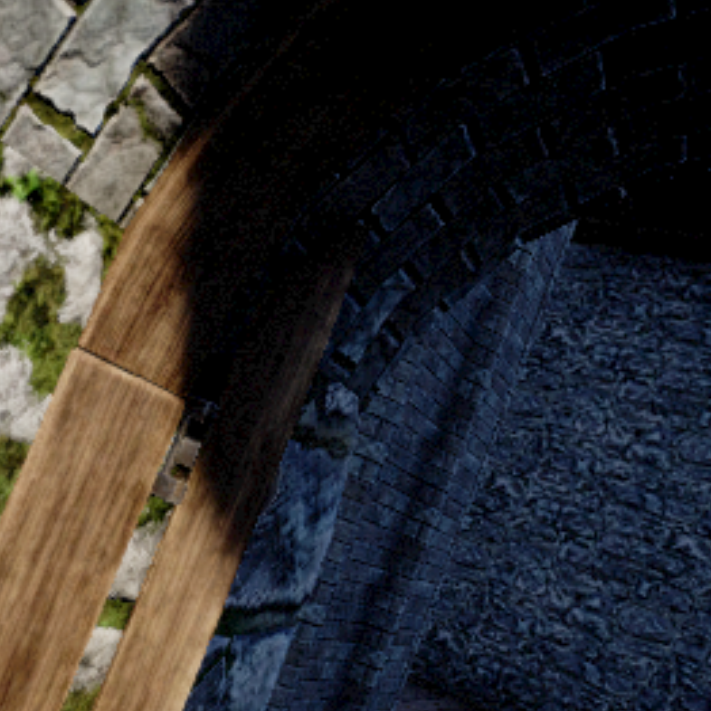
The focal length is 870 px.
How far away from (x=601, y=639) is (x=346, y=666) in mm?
10465

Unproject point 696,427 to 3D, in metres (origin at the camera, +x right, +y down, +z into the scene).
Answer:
(6.35, 1.42, 18.07)

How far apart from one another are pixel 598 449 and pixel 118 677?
57.3ft

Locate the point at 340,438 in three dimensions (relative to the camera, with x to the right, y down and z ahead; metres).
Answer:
(-0.07, 0.27, 2.81)

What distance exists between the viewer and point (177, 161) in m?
1.70

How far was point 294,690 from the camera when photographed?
24.6 feet

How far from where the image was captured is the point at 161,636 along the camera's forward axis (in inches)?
77.8

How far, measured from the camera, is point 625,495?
713 inches

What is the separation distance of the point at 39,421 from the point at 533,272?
9030 mm

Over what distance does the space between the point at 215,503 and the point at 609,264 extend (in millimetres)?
18610

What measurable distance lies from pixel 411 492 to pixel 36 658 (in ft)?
23.2

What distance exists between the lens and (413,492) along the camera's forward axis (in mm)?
8760

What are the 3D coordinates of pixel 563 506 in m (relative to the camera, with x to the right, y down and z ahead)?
(4.01, 3.08, 18.44)

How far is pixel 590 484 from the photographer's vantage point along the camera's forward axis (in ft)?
60.4

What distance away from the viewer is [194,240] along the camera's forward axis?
1820 millimetres

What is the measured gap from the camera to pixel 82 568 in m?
1.82

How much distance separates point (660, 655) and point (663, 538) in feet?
7.00

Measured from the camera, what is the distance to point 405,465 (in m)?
8.38
